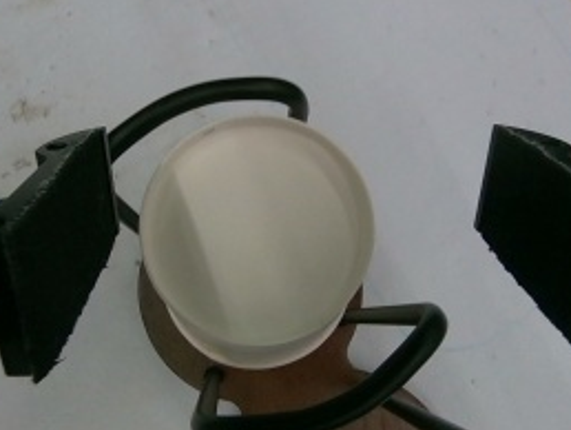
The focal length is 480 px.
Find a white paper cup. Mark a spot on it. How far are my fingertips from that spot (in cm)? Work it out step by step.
Where the fingertips would meet: at (296, 209), depth ≈ 11.2 cm
White paper cup: at (257, 224), depth ≈ 11.0 cm
Forward = object depth - fingertip depth = 11.0 - 11.2 = -0.2 cm
Right of the fingertips ≈ -0.9 cm
Down from the fingertips ≈ 0.3 cm
Straight-line distance = √(forward² + right² + down²) = √((-0.2)² + (-0.9)² + 0.3²) = 1.0 cm
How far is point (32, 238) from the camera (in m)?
0.07
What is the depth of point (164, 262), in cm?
10.7
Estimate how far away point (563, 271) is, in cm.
8.6
